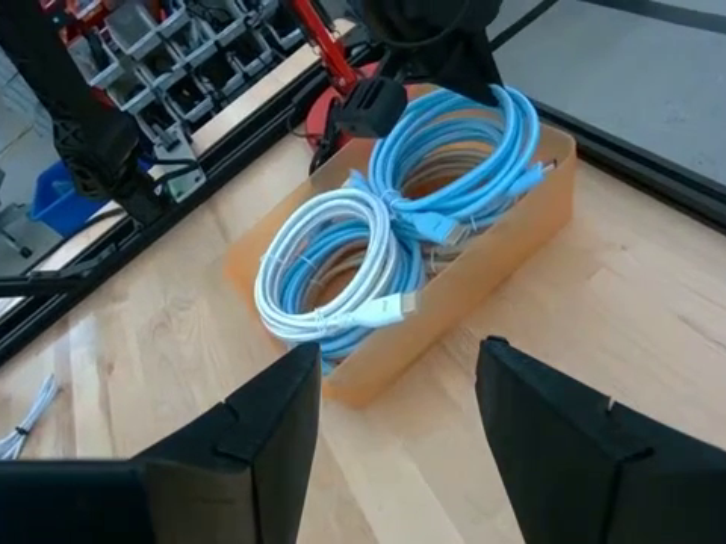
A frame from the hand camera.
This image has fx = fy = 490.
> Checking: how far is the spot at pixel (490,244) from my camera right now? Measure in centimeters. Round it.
I'd say 34 cm.
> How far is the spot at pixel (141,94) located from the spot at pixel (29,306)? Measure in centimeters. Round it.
About 173 cm, straight-line.
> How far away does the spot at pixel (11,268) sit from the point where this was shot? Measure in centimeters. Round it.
Roughly 281 cm from the viewpoint.
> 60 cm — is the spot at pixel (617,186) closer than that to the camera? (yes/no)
yes
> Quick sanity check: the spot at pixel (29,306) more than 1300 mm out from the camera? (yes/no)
no
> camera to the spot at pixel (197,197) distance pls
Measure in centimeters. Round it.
Roughly 64 cm from the viewpoint.
